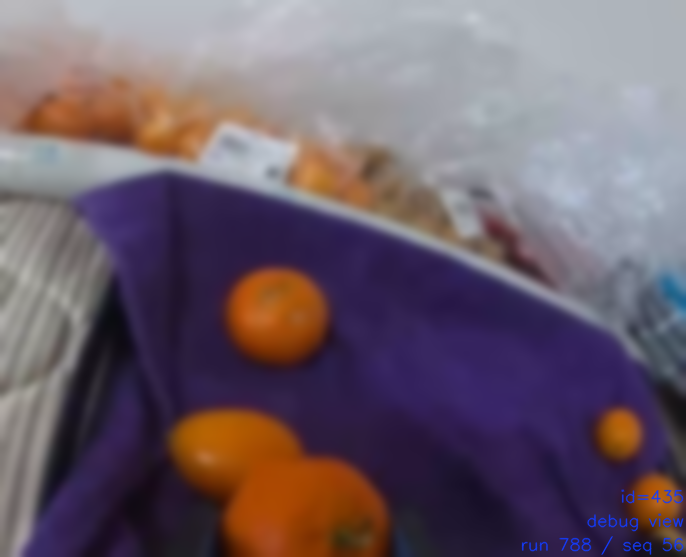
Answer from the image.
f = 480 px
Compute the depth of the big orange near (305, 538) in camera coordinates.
about 9.0 centimeters
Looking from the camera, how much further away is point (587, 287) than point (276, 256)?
about 10.6 centimeters
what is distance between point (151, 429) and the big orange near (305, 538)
about 6.9 centimeters
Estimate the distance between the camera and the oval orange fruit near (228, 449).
about 12.6 centimeters
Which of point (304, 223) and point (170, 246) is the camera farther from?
point (304, 223)
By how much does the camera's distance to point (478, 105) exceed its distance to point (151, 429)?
about 22.1 centimeters
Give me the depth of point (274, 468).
about 10.7 centimeters
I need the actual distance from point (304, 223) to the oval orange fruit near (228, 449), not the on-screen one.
about 13.6 centimeters
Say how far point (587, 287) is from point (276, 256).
about 24.5 centimeters
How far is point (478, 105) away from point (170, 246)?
about 27.3 centimeters
